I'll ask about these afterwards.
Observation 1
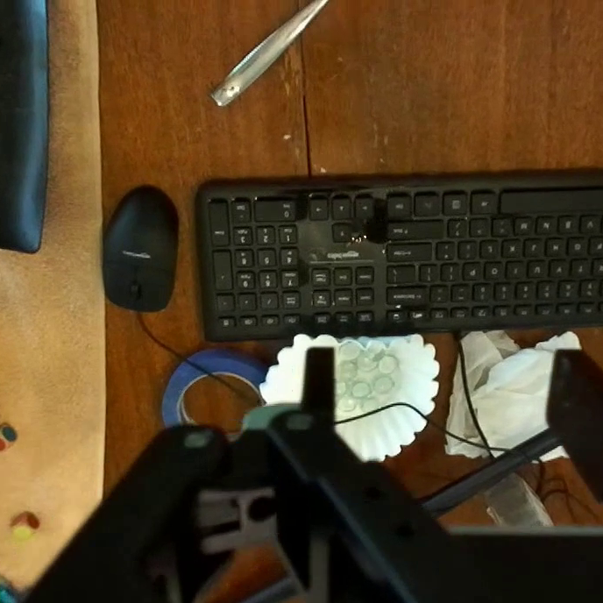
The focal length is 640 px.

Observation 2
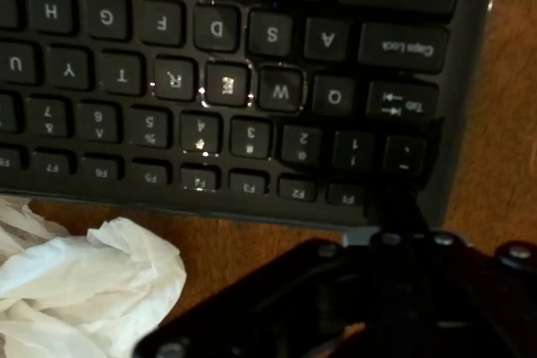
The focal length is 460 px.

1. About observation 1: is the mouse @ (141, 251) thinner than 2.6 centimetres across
no
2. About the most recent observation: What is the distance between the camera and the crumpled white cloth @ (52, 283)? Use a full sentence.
The depth at the crumpled white cloth @ (52, 283) is 20.3 centimetres.
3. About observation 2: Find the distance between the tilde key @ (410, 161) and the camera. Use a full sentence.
The estimated depth of the tilde key @ (410, 161) from the camera is 16.8 centimetres.
